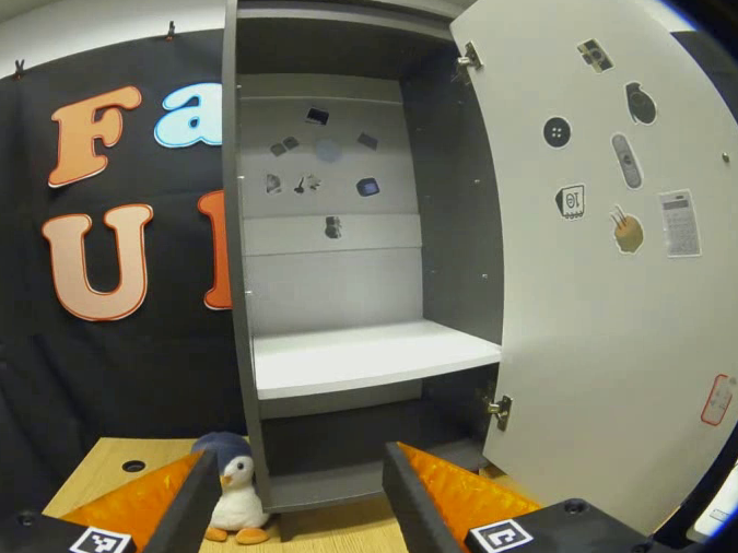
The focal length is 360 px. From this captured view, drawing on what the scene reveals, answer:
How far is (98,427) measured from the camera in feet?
2.217

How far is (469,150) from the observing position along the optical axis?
536mm

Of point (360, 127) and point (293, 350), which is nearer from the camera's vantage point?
point (293, 350)

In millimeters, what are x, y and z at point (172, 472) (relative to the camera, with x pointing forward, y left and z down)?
(102, 74, 90)

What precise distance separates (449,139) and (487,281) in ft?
0.966

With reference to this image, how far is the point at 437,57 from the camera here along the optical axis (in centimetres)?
53.7

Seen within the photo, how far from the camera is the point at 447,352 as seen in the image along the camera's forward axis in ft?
1.590

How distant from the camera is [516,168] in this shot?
42.5 cm

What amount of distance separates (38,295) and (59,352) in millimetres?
191

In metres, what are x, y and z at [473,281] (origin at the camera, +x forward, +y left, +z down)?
(0.568, -0.177, 0.007)

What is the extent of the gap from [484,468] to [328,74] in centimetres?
93.5

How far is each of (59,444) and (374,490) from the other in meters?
0.992

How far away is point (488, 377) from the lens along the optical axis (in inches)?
19.87

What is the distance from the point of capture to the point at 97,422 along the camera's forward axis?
0.672m

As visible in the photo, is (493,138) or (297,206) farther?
(297,206)

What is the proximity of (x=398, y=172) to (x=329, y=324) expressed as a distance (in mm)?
397

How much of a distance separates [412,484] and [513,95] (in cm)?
49.5

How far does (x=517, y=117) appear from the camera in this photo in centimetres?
39.5

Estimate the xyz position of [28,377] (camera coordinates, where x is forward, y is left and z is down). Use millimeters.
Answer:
(587, 934, 318)

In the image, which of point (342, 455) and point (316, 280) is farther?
point (316, 280)

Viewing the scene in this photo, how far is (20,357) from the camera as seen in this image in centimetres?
57.4
